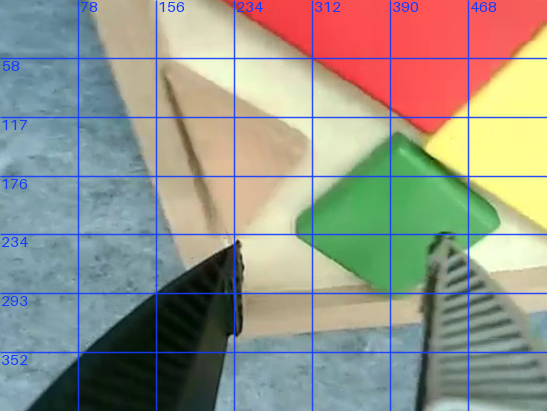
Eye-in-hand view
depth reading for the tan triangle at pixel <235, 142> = 5 in
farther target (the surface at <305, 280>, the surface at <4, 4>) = the surface at <305, 280>
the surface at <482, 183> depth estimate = 5 in
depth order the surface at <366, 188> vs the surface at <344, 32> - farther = the surface at <366, 188>
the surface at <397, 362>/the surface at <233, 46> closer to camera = the surface at <233, 46>
